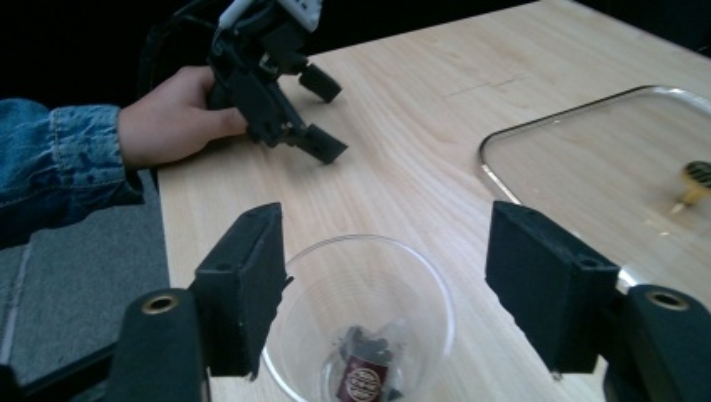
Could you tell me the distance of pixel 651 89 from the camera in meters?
0.38

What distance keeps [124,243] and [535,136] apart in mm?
1142

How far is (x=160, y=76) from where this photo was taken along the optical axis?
314 mm

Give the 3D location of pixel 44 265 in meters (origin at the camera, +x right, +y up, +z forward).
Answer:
(-0.888, -0.186, 1.035)

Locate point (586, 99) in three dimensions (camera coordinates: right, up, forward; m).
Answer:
(0.238, 0.104, 0.373)

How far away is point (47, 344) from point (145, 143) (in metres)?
0.93

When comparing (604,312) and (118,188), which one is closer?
(604,312)

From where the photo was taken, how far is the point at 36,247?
1080 millimetres

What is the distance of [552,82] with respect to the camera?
1.306ft

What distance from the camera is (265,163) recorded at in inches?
12.91

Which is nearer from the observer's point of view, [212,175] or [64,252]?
[212,175]

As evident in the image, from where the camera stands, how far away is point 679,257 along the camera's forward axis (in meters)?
0.25

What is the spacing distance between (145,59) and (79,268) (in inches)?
39.12

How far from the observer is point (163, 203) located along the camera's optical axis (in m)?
0.30

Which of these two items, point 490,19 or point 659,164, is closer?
point 659,164

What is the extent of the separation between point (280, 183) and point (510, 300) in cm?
24.5

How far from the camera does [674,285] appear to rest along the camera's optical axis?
0.23m
